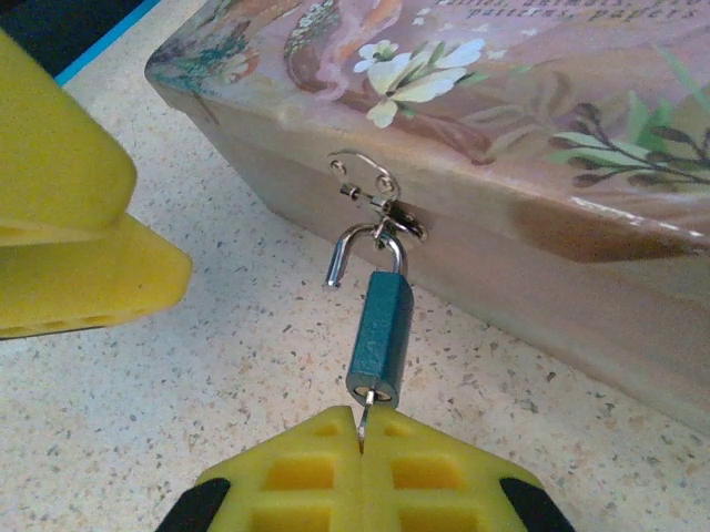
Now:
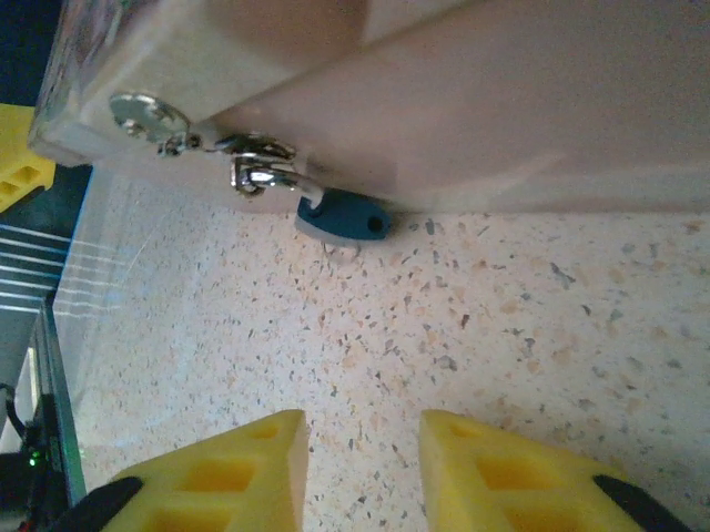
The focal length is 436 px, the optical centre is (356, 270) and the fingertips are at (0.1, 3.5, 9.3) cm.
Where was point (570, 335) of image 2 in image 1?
[643, 409]
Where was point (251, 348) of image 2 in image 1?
[284, 342]
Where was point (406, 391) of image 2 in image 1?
[481, 420]
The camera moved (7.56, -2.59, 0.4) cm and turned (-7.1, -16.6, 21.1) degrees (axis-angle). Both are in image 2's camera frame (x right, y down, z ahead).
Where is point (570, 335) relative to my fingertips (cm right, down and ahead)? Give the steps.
Match in image 1: (643, 409)
Lens distortion: small
With the camera's turn undone = (643, 409) rotated by (7.1, 16.6, -21.1) degrees = (898, 215)
Shift in x = 898 - 570 = 328 px
Pixels from centre = 898 - 356 = 542 px
Depth = (focal length * move right - pixels from centre * move ahead) / shift = (436 * 7.56 - 542 * 0.4) / 328 = (3296.16 - 216.8) / 328 = 3079.36 / 328 = 9.4 cm
Right of the camera = (x - centre x) * depth / focal length = (570 - 356) * 9.4 / 436 = 4.6 cm
Down from the camera = (y - centre y) * depth / focal length = (335 - 270) * 9.4 / 436 = 1.4 cm
Offset = (right, down, depth) - fingertips = (4.6, 1.4, 9.4) - (0.1, 3.5, 9.3) = (4.5, -2.1, 0.1) cm
Would the fingertips close on that exact spot? maybe
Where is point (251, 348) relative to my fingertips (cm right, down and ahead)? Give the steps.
Match in image 1: (284, 342)
Lens distortion: small
With the camera's turn undone = (284, 342) rotated by (7.1, 16.6, -21.1) degrees = (429, 286)
Shift in x = 429 - 251 = 178 px
Pixels from centre = 429 - 356 = 73 px
Depth = (focal length * move right - pixels from centre * move ahead) / shift = (436 * 7.56 - 73 * 0.4) / 178 = (3296.16 - 29.2) / 178 = 3266.96 / 178 = 18.4 cm
Right of the camera = (x - centre x) * depth / focal length = (251 - 356) * 18.4 / 436 = -4.4 cm
Down from the camera = (y - centre y) * depth / focal length = (348 - 270) * 18.4 / 436 = 3.3 cm
Offset = (right, down, depth) - fingertips = (-4.4, 3.3, 18.4) - (0.1, 3.5, 9.3) = (-4.5, -0.2, 9.1) cm
Would the fingertips close on that exact spot? no
